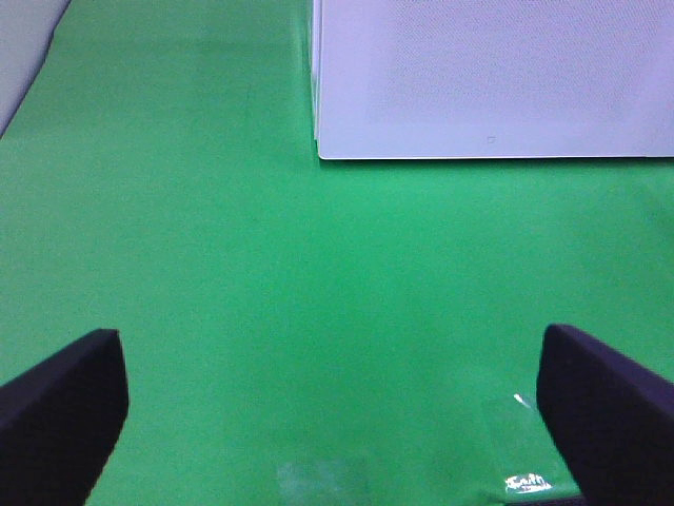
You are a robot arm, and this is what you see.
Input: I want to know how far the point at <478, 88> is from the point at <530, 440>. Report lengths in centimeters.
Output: About 27.5 centimeters.
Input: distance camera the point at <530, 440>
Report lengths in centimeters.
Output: About 34.4 centimeters.
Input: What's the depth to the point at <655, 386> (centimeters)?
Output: About 9.0 centimeters.
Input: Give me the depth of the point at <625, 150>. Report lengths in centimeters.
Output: About 50.3 centimeters.
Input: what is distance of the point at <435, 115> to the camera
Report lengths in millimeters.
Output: About 460 millimeters.
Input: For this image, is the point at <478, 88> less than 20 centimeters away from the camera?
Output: No.
